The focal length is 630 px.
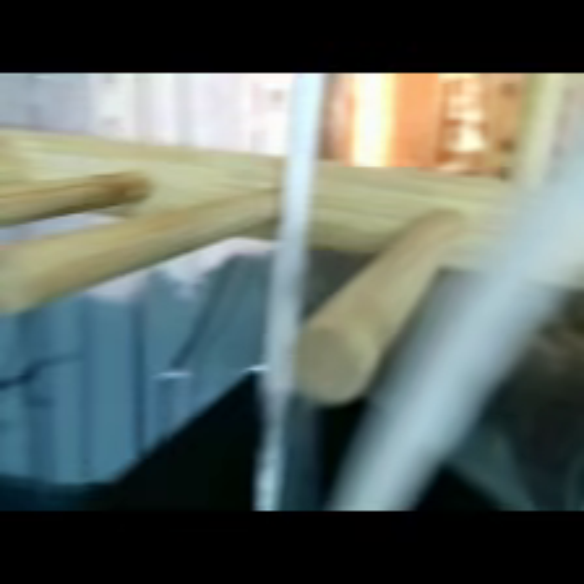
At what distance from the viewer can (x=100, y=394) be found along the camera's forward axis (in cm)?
22.6

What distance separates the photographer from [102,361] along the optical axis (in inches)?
8.72

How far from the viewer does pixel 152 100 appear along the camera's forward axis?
186mm

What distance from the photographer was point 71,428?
235mm
